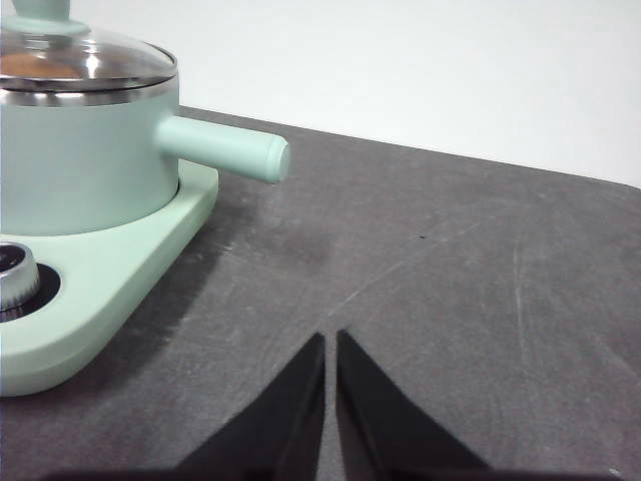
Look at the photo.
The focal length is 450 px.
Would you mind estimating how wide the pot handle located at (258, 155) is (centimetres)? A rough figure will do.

Close to 3 cm.

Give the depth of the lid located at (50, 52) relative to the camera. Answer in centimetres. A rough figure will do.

About 25 cm.

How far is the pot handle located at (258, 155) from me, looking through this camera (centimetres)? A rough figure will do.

About 28 cm from the camera.

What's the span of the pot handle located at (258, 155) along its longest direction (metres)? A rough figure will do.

0.09 m.

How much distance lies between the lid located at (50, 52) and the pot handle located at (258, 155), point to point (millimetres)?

It's about 127 mm.

